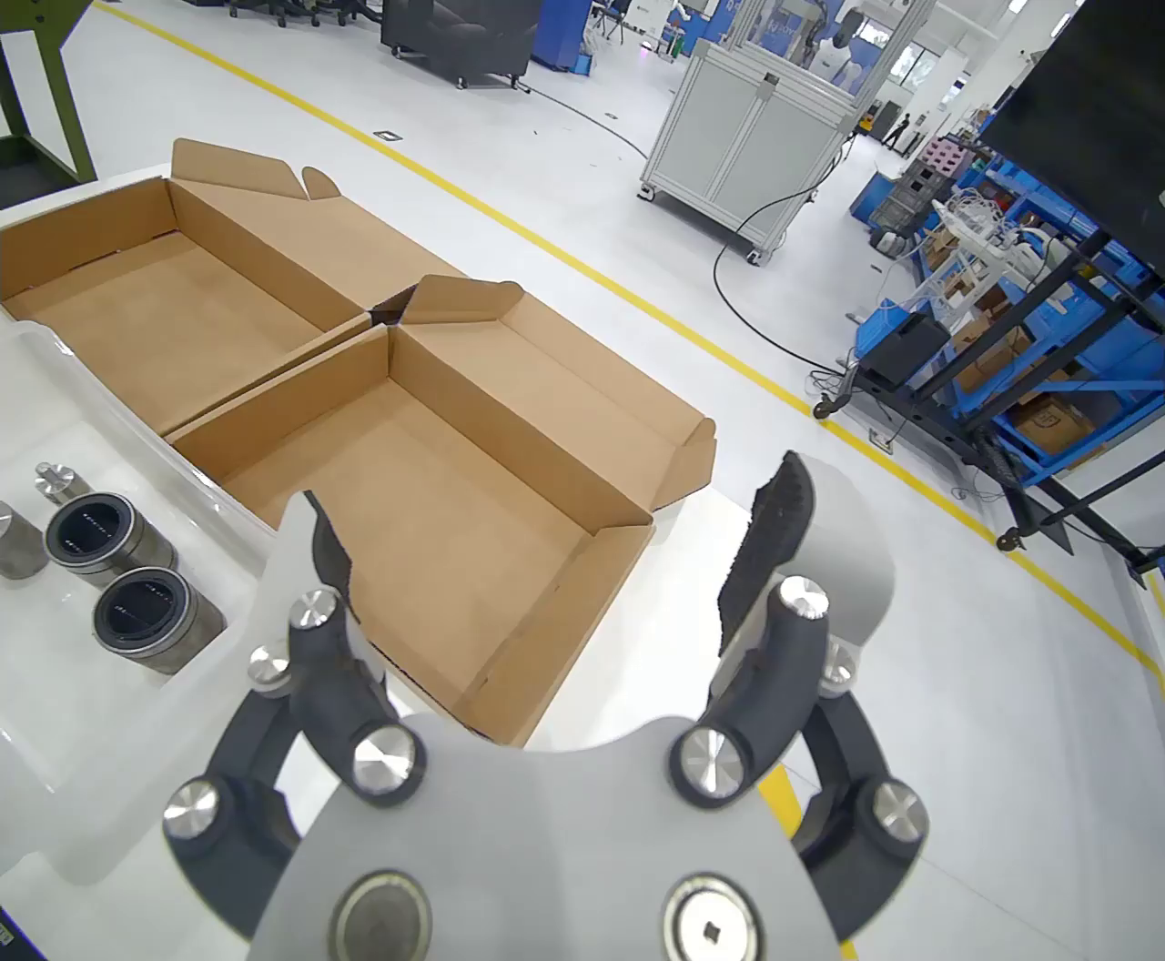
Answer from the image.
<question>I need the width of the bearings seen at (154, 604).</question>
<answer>That'd be about 2.6in.</answer>
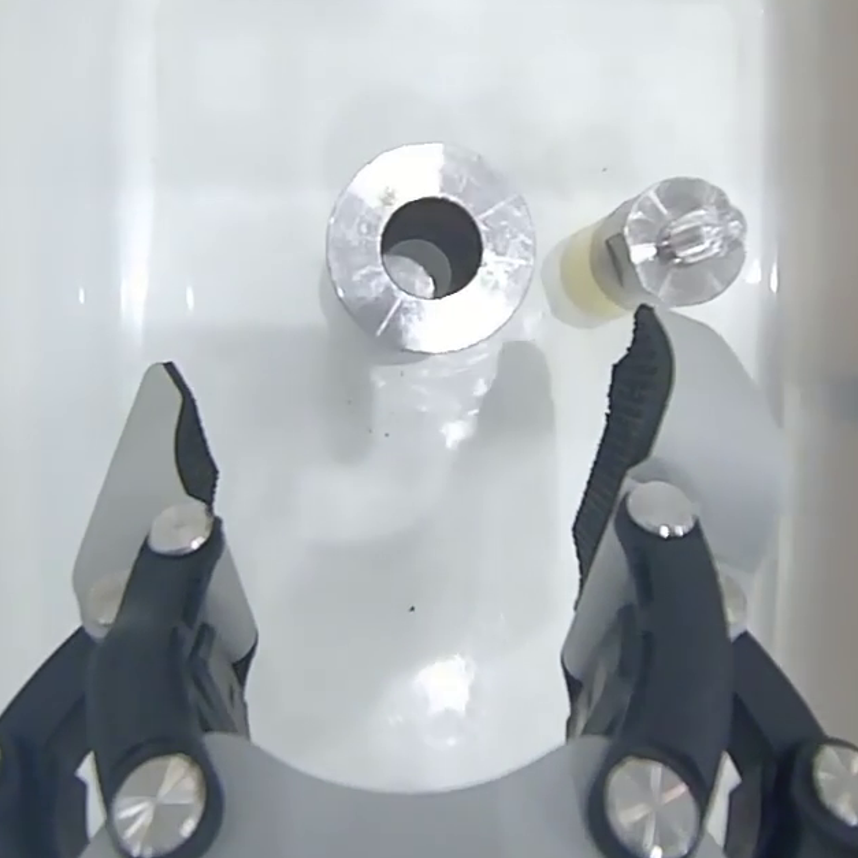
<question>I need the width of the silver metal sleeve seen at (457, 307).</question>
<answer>That'd be about 1.5in.</answer>
